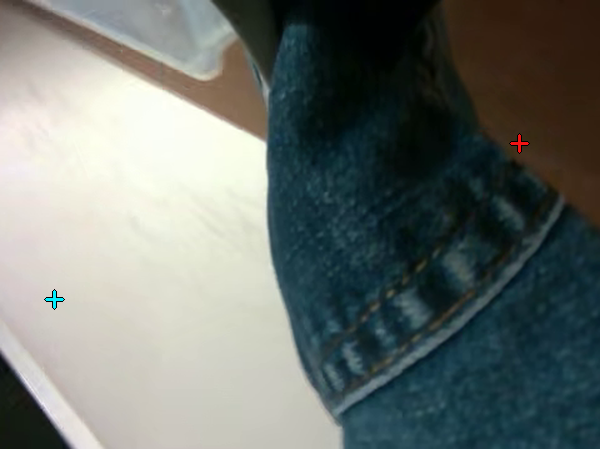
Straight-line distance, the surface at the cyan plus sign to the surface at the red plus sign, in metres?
0.481 m

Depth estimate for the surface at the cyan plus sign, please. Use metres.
0.452 m

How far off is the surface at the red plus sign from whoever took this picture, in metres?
0.299 m

